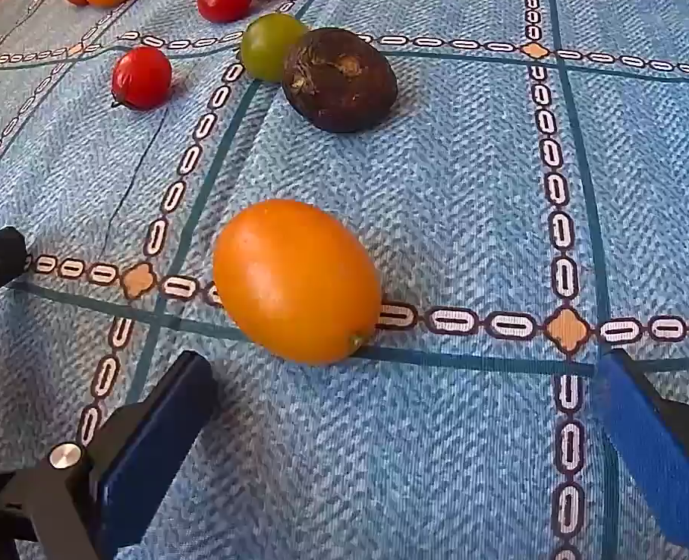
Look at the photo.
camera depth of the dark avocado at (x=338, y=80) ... 14.6 centimeters
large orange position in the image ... (x=297, y=281)
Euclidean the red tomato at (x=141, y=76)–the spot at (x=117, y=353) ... 11.5 centimeters
